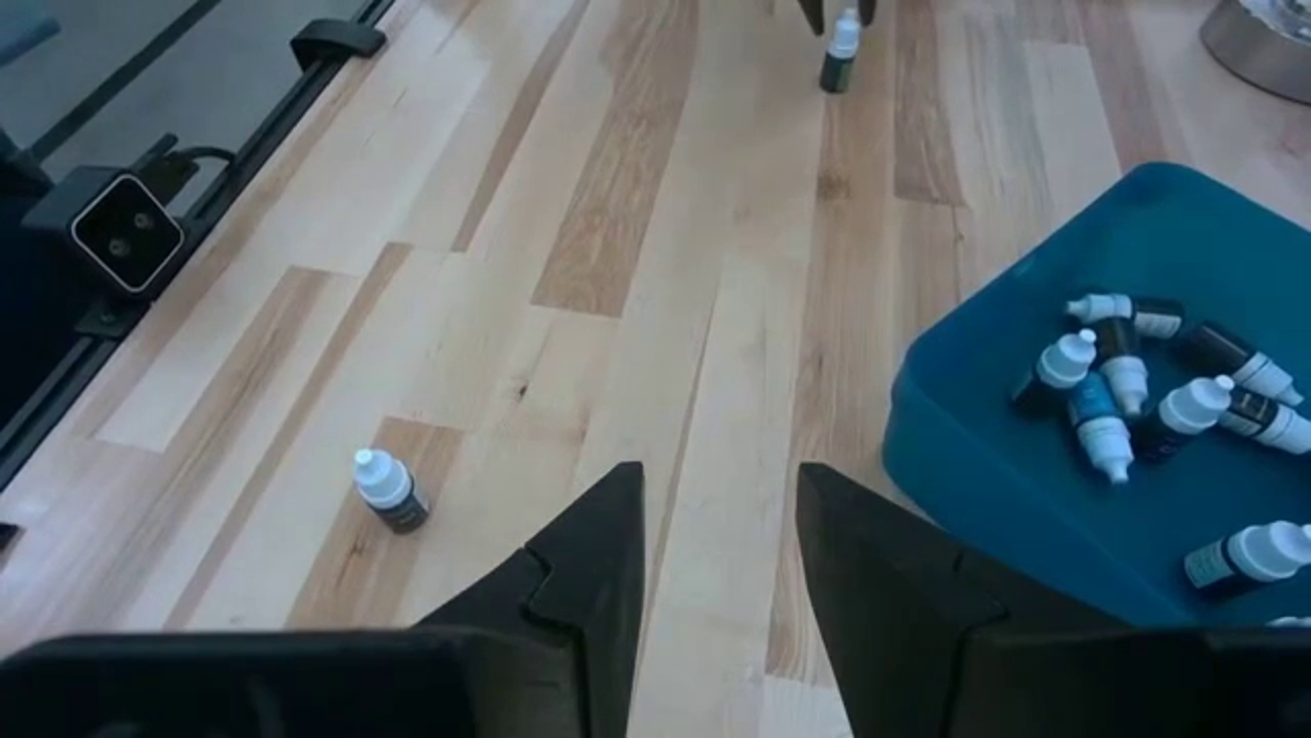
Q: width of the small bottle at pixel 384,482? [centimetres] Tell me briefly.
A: Roughly 1.8 centimetres.
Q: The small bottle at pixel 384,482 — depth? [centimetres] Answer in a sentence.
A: The camera is 23.9 centimetres from the small bottle at pixel 384,482.
